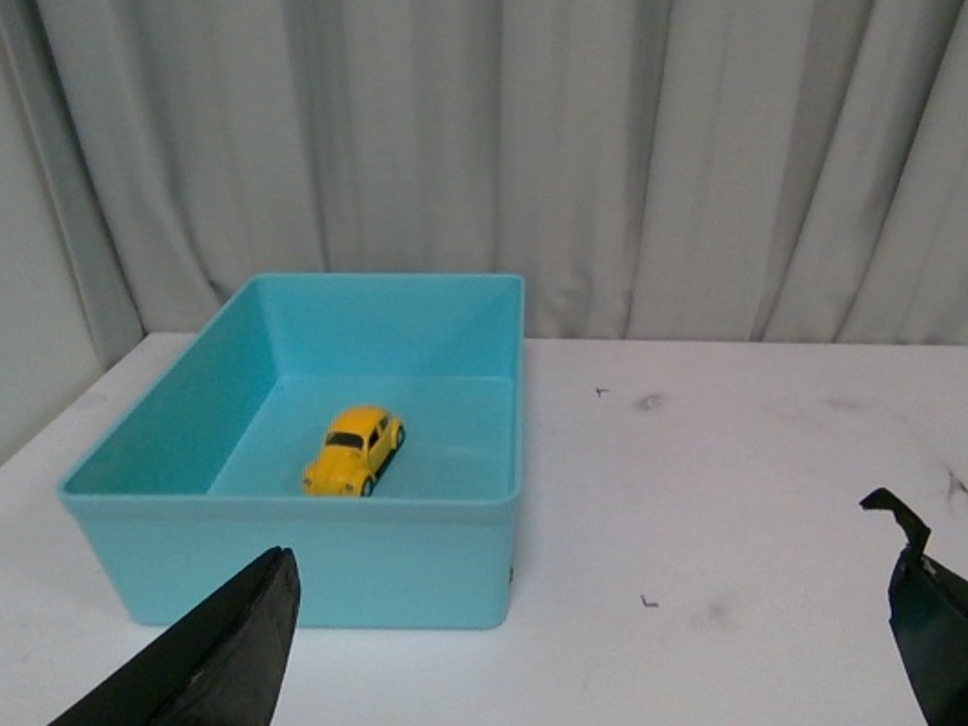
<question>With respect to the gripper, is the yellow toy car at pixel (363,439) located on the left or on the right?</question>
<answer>left</answer>
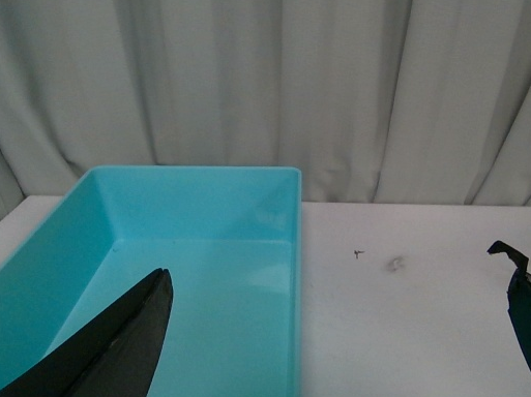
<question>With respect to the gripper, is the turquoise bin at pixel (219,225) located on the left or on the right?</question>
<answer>left</answer>
